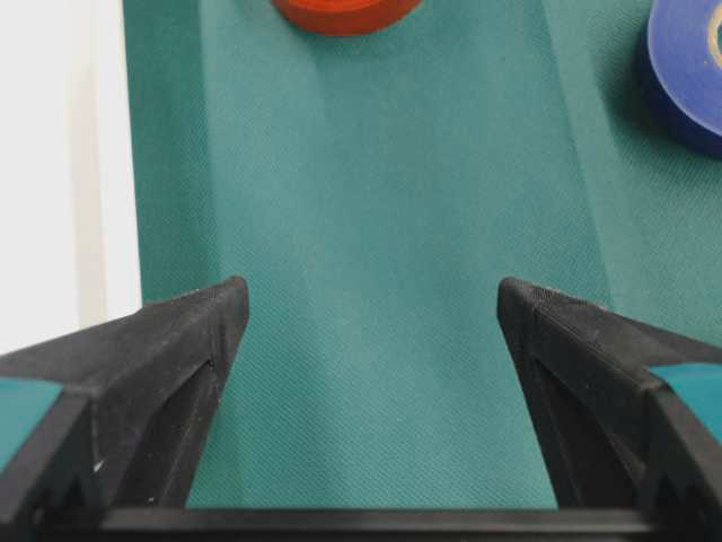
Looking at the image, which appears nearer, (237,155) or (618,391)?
(618,391)

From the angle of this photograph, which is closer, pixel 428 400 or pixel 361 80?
pixel 428 400

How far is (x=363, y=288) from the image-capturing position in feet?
0.803

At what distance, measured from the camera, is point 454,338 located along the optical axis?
0.780 ft

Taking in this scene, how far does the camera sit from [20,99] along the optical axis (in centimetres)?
27.7

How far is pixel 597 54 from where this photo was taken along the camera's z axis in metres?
0.250

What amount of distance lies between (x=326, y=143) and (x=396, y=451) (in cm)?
10.9

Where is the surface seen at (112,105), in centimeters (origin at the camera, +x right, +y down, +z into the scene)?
(-7.3, -5.0, 22.1)

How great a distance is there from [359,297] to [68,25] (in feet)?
0.522

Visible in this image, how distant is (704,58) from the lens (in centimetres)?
22.5

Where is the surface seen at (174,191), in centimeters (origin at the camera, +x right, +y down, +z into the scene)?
(-6.4, -2.8, 26.1)

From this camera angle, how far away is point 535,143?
0.247 m

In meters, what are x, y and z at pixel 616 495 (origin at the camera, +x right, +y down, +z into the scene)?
(0.044, 0.038, 0.119)

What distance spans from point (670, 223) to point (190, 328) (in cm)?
17.4

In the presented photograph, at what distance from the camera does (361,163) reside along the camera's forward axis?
0.833 ft

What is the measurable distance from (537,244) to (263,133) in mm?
105

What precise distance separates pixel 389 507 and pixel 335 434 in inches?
1.14

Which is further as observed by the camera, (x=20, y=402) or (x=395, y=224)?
(x=395, y=224)

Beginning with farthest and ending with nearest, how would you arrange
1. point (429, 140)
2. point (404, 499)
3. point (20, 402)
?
1. point (429, 140)
2. point (404, 499)
3. point (20, 402)

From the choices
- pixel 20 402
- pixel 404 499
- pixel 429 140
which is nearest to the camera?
pixel 20 402

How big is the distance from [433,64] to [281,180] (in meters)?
0.068

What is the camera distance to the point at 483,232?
0.799ft

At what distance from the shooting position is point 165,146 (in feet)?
0.868
